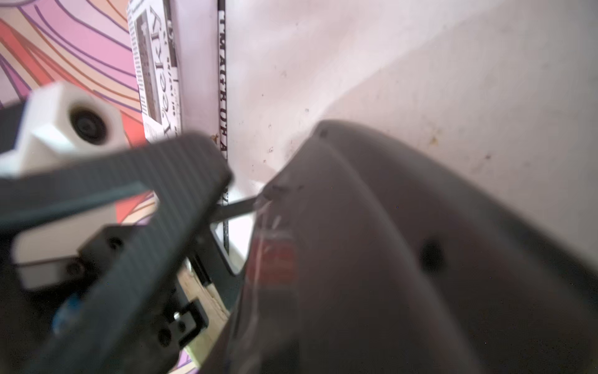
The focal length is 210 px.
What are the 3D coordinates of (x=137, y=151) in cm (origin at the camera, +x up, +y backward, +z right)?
(0.8, -4.9, -3.5)

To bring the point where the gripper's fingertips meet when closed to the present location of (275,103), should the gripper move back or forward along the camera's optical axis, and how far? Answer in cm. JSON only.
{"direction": "forward", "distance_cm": 4.5}

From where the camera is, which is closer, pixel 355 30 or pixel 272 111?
pixel 355 30

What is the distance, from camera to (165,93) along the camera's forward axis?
185 millimetres

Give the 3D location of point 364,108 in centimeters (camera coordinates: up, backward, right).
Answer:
(3.3, -9.5, 3.4)

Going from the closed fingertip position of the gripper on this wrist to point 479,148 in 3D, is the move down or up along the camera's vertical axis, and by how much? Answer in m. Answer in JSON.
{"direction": "up", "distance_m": 0.062}

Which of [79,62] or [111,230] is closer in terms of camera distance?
[111,230]

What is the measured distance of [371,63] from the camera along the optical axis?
0.089 metres

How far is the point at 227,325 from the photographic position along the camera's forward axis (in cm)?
7.5

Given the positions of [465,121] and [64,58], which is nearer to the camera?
[465,121]

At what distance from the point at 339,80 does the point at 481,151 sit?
0.063 meters

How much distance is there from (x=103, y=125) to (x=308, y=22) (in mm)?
136

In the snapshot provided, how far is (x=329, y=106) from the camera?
10.8 centimetres

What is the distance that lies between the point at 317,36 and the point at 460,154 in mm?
82

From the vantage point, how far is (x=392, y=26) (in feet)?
0.262

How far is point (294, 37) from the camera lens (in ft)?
0.384

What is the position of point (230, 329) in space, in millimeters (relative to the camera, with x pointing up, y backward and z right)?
(-46, -73, -20)

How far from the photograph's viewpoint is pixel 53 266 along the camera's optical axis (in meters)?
0.089

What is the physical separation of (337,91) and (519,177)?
7.4cm

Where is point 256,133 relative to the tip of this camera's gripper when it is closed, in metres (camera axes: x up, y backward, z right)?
(0.090, -0.070, -0.026)

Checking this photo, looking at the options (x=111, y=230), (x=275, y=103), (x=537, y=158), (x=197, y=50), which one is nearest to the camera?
(x=537, y=158)

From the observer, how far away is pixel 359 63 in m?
0.092

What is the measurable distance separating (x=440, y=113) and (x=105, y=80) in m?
0.438

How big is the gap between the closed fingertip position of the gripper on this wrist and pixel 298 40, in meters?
0.128

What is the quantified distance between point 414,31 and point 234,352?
0.398 feet

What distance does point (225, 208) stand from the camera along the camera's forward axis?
0.151m

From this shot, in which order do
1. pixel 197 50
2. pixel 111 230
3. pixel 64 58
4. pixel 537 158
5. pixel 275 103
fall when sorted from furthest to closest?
1. pixel 64 58
2. pixel 197 50
3. pixel 275 103
4. pixel 111 230
5. pixel 537 158
